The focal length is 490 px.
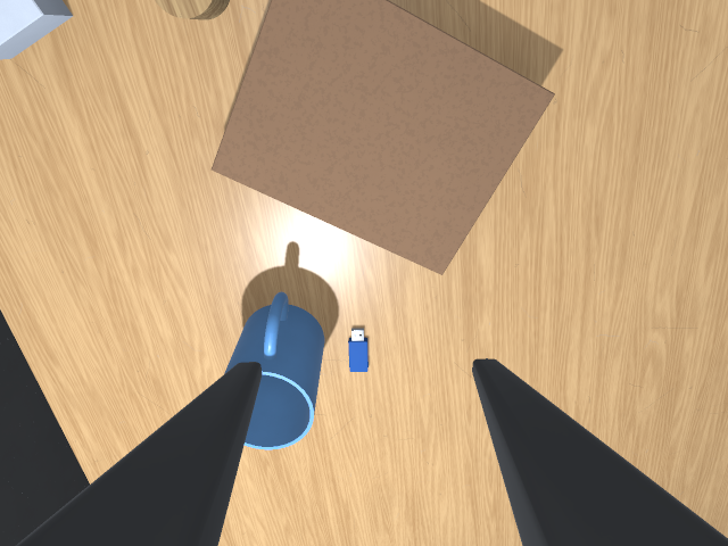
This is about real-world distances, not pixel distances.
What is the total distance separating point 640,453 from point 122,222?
58.2 centimetres

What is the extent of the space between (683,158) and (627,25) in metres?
0.12

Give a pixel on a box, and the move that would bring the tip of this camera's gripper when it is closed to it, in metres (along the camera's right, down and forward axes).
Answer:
[377, 124], offset (0.009, -0.127, 0.238)

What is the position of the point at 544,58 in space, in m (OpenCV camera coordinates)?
(0.136, -0.161, 0.372)

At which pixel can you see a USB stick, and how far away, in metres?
(358, 350), 0.480 metres

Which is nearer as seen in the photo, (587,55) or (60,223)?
(587,55)

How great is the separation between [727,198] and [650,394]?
20.9 centimetres

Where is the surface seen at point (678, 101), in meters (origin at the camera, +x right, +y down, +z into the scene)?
(0.244, -0.133, 0.384)

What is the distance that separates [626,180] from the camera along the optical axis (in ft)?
1.35

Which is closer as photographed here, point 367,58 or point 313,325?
point 367,58

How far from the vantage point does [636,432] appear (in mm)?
533

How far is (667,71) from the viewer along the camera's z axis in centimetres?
37.5

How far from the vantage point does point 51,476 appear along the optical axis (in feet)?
2.81

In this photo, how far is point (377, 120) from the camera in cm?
35.0

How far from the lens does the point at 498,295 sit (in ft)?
1.51

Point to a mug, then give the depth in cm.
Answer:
[287, 362], 39.2 cm

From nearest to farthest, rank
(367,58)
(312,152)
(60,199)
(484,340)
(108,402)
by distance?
(367,58) < (312,152) < (60,199) < (484,340) < (108,402)

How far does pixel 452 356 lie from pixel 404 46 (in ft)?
0.96

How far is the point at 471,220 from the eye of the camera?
1.254 feet

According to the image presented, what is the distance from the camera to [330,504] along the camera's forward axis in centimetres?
58.6
